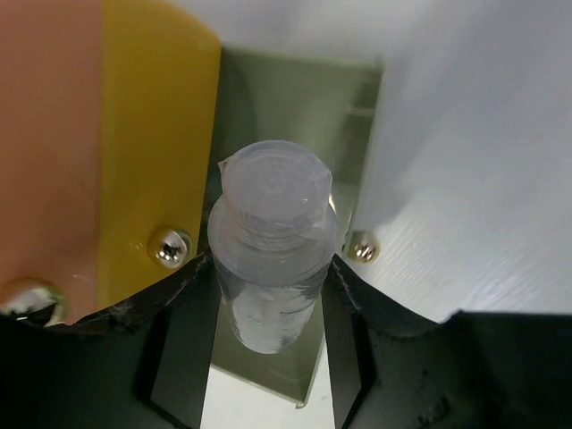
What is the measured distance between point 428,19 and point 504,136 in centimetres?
9.5

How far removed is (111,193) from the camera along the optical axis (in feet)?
0.461

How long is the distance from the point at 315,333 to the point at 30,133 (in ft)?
0.608

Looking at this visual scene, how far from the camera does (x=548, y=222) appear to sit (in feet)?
0.791

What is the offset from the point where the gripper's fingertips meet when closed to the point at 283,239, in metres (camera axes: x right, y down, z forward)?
(0.005, -0.011, -0.049)

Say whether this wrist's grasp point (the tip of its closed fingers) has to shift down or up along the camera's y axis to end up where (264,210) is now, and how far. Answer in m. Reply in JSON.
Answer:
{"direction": "up", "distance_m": 0.019}

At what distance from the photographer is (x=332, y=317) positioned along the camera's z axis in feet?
0.365

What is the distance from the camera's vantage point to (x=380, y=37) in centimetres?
24.8

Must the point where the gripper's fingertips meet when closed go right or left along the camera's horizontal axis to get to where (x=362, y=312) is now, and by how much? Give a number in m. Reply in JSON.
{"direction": "right", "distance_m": 0.024}

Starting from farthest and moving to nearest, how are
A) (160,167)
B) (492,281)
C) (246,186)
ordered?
(492,281)
(160,167)
(246,186)

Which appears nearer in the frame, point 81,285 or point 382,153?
point 81,285

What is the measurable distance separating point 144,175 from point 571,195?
266 millimetres

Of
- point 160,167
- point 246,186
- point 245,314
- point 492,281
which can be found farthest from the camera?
point 492,281

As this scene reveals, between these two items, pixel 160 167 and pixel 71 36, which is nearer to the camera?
pixel 71 36

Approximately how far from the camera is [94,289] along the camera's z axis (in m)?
0.147

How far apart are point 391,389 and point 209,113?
16.9 centimetres

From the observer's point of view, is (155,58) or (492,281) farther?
(492,281)

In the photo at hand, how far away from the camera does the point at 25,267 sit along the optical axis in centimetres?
11.6

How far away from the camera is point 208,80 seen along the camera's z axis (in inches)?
7.27

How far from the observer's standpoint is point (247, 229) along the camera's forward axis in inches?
3.94

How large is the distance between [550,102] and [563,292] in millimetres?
133

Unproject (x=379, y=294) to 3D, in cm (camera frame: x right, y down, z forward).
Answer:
(2.5, 2.1, 9.5)

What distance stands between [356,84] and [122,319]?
154 millimetres

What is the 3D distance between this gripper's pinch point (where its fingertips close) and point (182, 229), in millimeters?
62

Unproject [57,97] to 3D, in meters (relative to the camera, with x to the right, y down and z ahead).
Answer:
(-0.072, -0.038, 0.110)

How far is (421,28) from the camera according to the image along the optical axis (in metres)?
0.238

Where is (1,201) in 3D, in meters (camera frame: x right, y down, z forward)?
(-0.085, -0.005, 0.104)
